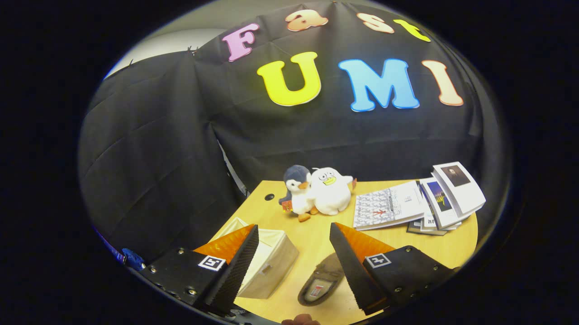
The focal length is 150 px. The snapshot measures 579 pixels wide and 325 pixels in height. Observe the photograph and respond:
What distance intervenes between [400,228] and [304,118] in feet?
2.31

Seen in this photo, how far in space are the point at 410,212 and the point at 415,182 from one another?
155 millimetres

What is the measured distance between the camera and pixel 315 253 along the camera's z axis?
1.362ft

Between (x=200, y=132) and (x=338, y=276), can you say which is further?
(x=200, y=132)

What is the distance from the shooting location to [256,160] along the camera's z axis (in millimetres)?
970

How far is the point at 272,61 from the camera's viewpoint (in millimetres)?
584

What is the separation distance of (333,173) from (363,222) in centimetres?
23.1

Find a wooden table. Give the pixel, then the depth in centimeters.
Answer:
[316,234], 48.3 centimeters

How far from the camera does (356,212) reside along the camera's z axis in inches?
18.93

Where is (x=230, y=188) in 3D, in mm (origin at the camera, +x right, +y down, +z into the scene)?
(-512, 183, 1120)

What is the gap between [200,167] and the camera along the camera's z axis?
0.89m

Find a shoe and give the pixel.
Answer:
[322,282]

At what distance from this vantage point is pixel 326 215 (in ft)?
1.81

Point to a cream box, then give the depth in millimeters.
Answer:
[271,259], 284 millimeters

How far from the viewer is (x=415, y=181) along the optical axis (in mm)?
413

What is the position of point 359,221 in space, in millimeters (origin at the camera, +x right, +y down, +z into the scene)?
(218, 205, 433)

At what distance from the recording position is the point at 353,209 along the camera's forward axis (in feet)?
1.76

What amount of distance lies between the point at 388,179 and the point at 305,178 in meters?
0.52

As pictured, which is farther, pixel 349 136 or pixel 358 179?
pixel 358 179

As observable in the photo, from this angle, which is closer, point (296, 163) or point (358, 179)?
point (358, 179)
